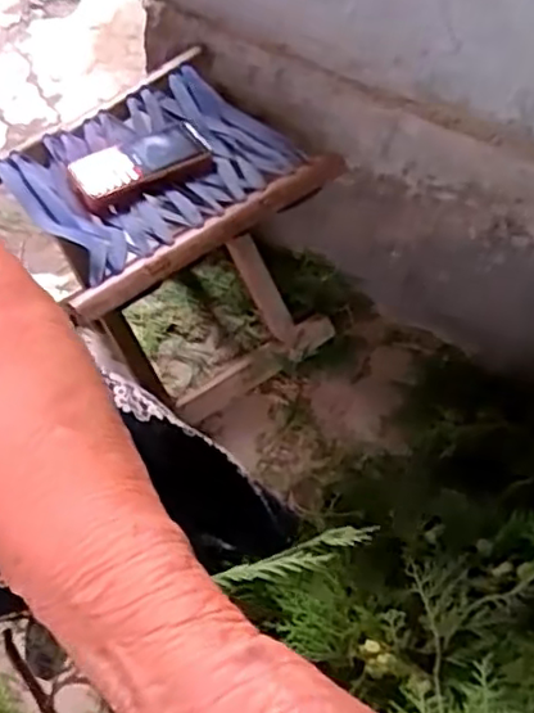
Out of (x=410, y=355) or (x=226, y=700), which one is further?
(x=410, y=355)

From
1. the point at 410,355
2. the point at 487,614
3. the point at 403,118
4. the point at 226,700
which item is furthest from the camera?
the point at 410,355

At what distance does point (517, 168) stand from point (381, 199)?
0.143 m

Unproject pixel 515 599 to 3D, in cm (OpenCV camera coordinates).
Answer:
(18.4, 18.3, 62.9)

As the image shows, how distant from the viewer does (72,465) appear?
24.5 cm

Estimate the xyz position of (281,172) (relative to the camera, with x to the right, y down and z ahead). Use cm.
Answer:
(1.1, -15.7, 66.9)

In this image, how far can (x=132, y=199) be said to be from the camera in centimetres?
66.3

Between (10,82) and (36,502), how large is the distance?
1022mm

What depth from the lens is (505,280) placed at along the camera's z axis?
768mm

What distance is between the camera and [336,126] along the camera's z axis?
29.98 inches

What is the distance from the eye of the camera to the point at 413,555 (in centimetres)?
68.4

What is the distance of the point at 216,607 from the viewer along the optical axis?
0.742 feet

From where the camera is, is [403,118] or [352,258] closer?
[403,118]

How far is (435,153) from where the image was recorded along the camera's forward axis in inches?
28.27

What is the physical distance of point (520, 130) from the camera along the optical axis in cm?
66.5

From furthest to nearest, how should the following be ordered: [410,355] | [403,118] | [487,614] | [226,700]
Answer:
[410,355] → [403,118] → [487,614] → [226,700]

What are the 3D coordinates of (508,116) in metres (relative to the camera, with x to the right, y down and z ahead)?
(0.194, -0.197, 0.668)

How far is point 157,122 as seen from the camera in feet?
2.369

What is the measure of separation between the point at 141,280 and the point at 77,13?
793 mm

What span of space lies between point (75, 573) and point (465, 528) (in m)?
0.523

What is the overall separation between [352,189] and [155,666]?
64.7cm

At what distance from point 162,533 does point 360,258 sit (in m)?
0.659
